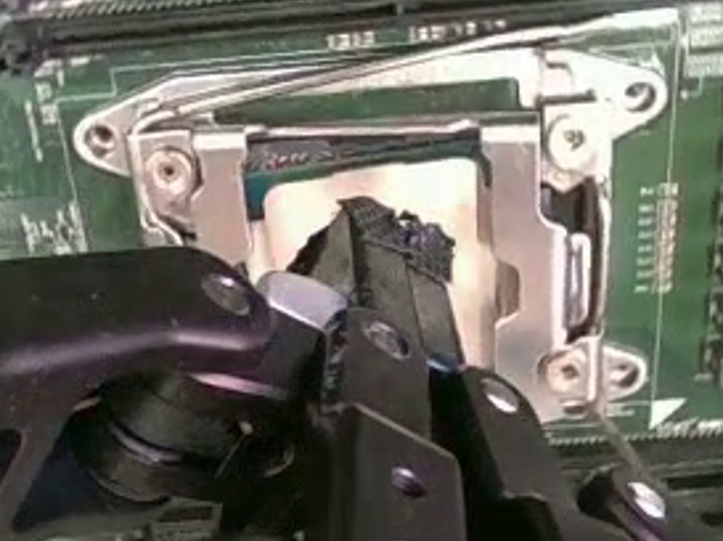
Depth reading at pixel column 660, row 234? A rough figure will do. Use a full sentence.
The distance from the camera to pixel column 660, row 234 comes out to 0.20 metres.
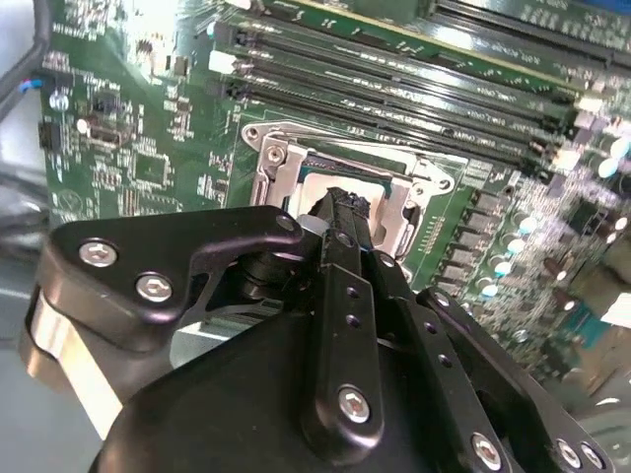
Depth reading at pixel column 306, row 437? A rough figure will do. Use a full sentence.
The distance from the camera to pixel column 306, row 437 comes out to 0.06 metres.
